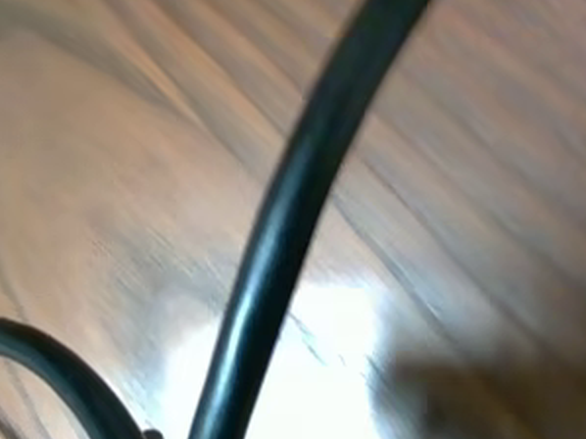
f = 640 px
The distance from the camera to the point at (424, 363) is 0.124 m.
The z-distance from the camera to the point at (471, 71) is 0.126 m.
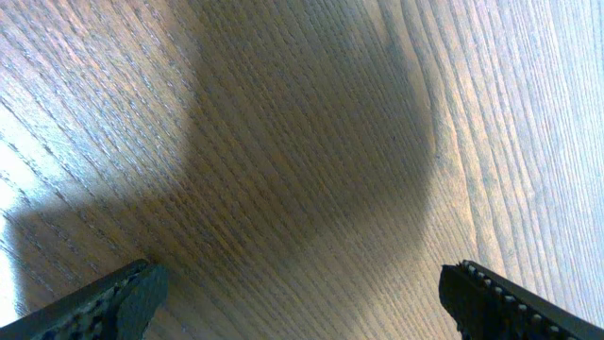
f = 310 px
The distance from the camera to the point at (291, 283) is 0.126 m.
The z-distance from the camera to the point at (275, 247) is 0.121 m.
